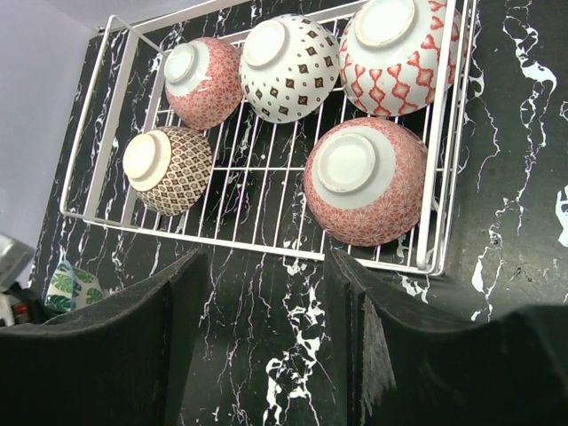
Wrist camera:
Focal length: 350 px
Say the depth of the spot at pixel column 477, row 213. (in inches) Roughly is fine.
12 in

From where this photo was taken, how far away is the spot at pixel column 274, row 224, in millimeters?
414 mm

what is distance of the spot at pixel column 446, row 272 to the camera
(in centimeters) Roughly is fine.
31 cm

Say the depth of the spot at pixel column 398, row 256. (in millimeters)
337 mm

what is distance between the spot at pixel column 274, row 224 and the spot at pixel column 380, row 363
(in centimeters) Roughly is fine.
34 cm

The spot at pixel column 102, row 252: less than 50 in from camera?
Yes

